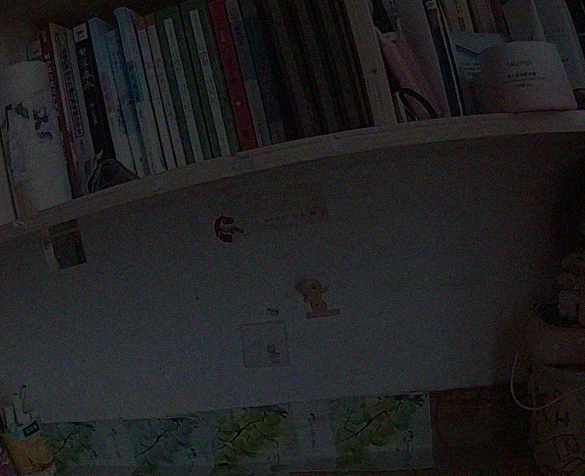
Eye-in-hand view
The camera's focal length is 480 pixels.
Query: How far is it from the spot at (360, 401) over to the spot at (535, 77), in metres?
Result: 0.533
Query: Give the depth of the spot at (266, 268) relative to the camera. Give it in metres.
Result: 0.697
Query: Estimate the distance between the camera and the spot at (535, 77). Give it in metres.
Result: 0.323
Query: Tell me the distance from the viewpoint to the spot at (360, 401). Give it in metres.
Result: 0.695
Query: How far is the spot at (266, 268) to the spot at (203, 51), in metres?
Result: 0.321
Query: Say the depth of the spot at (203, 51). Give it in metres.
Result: 0.518
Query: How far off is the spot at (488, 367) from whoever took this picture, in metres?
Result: 0.659
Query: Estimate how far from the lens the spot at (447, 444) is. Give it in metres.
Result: 0.677
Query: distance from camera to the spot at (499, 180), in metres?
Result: 0.632
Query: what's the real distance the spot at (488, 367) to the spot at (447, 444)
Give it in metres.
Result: 0.140
